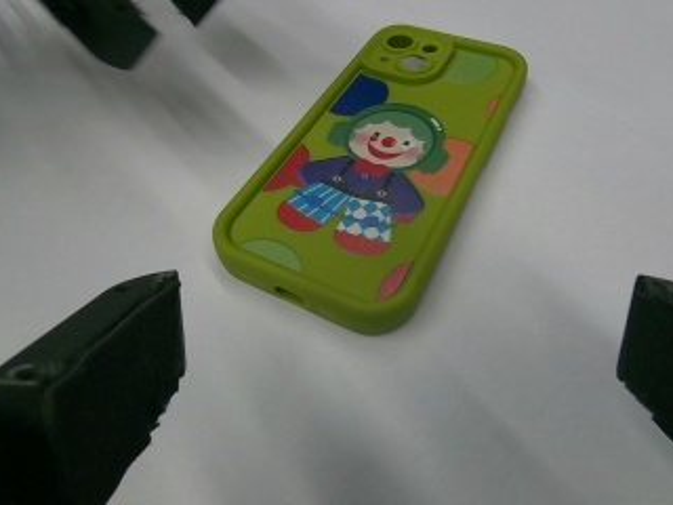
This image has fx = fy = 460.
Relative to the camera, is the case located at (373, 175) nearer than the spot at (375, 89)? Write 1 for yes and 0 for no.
1
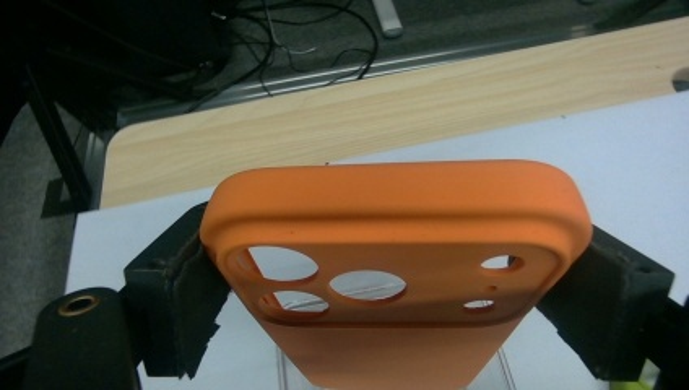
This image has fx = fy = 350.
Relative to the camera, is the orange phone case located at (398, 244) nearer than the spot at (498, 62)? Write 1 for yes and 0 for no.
1
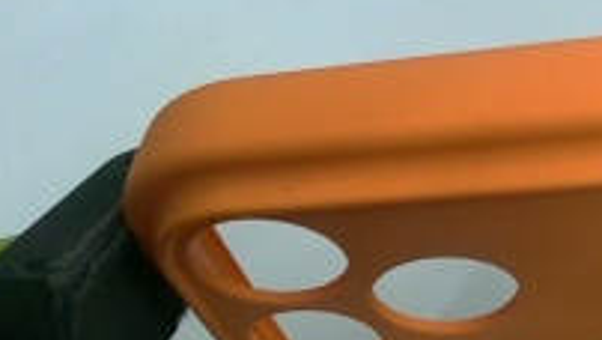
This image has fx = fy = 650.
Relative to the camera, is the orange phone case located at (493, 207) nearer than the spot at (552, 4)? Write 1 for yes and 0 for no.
1
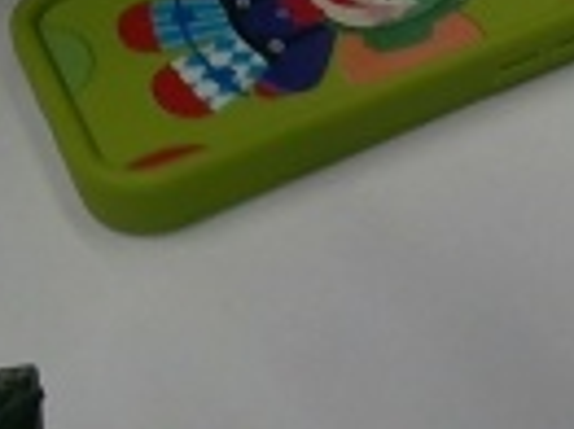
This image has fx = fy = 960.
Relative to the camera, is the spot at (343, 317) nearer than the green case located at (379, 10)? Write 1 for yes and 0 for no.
1
